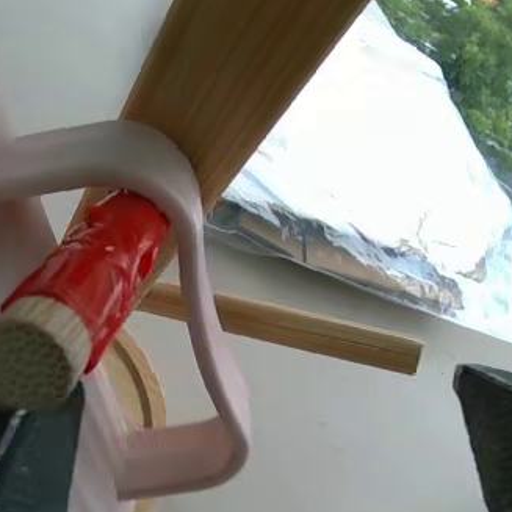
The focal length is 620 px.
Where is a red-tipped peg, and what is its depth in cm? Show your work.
Pixel: (85, 282)
Opposite edges: (38, 268), (114, 337)
Size in the image = √((114 − 38)² + (337 − 268)²) = 103 px
Actual size ≈ 1.2 cm
Depth = focal length × actual size / size in the image = 620 × 1.2 / 103 = 7.2 cm
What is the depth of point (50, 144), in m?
0.09
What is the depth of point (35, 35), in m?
0.34
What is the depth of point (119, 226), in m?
0.08
